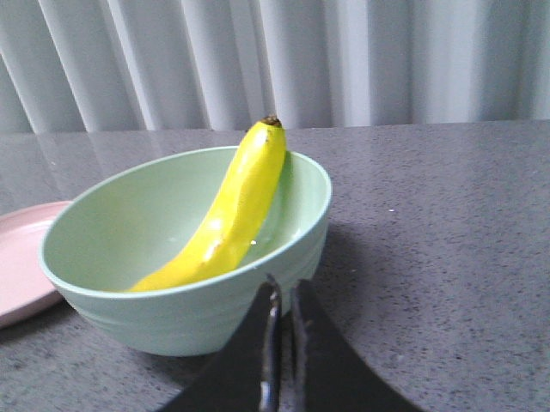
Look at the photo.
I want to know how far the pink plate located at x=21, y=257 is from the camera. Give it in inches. ~17.4in
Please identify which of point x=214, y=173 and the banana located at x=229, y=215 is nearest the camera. the banana located at x=229, y=215
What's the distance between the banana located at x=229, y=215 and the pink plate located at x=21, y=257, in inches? ~10.2in
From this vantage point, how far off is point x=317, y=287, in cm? ~33.9cm
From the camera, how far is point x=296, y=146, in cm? ~61.6cm
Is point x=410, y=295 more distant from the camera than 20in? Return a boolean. false
